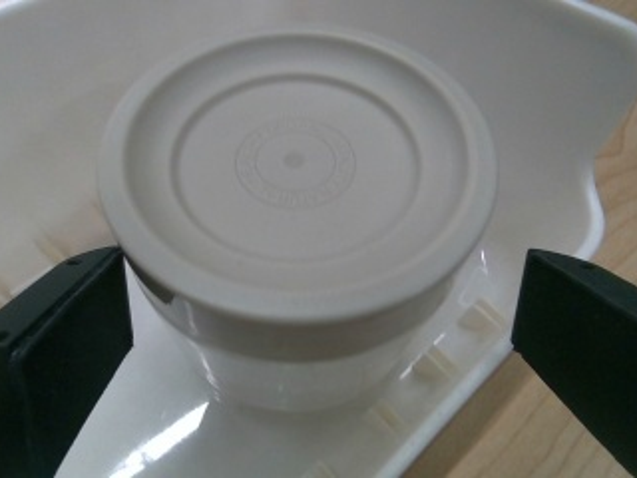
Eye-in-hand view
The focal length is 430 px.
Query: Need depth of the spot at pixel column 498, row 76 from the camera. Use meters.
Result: 0.136 m
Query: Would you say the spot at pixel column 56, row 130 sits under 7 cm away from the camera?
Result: No
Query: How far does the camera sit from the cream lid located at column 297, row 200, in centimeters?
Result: 8.3 cm
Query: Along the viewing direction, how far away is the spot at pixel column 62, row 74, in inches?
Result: 4.9 in
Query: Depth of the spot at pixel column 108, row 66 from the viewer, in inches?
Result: 5.3 in
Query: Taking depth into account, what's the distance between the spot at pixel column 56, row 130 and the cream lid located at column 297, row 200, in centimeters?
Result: 9.9 cm
